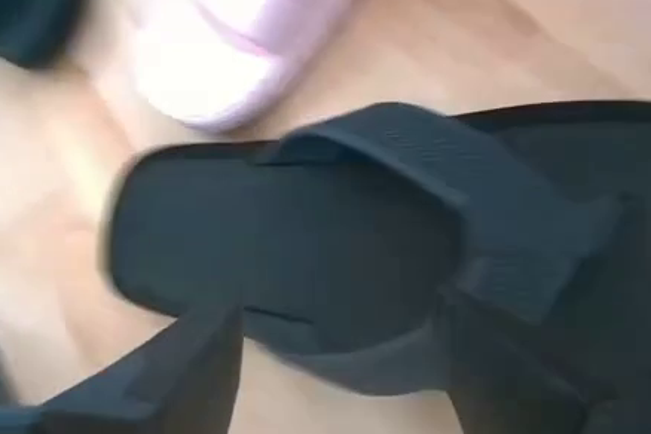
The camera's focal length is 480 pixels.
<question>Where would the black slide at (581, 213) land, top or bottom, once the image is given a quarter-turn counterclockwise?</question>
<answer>top</answer>
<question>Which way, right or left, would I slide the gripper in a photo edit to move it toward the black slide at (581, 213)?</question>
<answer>right</answer>
